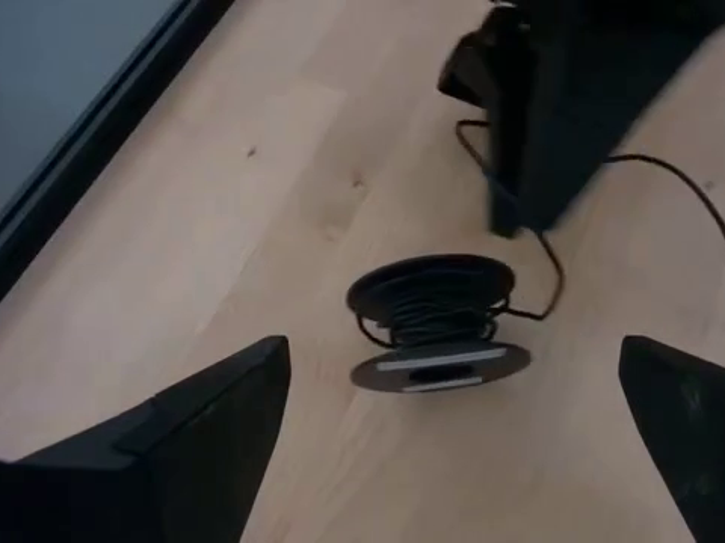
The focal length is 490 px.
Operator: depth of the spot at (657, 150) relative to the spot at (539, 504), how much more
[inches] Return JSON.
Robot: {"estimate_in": 1.9}
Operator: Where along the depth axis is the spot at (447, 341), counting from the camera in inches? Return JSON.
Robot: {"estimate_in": 6.6}
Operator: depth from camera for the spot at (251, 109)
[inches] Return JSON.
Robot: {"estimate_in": 12.5}
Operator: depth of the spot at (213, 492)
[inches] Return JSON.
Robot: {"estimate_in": 3.1}
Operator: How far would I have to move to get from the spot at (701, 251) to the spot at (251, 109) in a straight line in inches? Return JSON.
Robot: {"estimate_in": 10.6}
